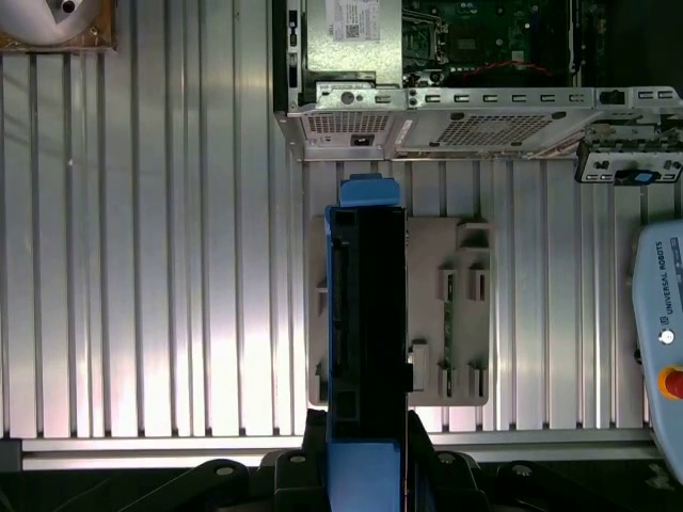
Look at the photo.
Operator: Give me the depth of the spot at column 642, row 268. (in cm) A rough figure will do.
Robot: 46 cm, roughly.
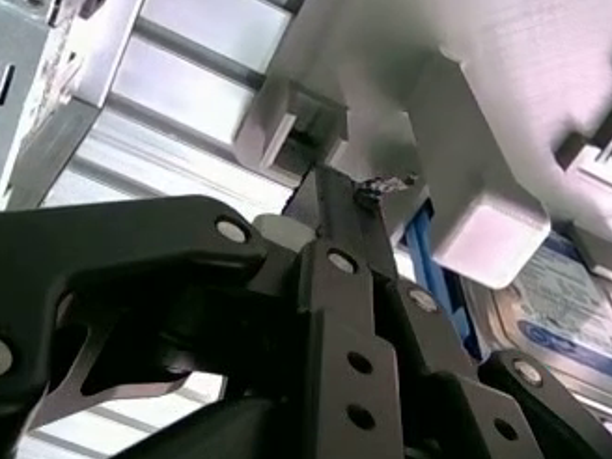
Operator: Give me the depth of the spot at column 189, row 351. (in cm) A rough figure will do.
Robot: 11 cm, roughly.
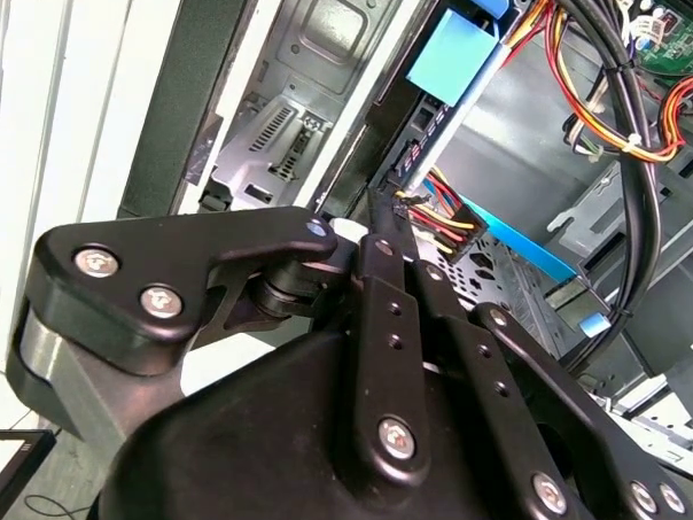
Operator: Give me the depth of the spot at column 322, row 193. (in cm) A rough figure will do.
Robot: 19 cm, roughly.
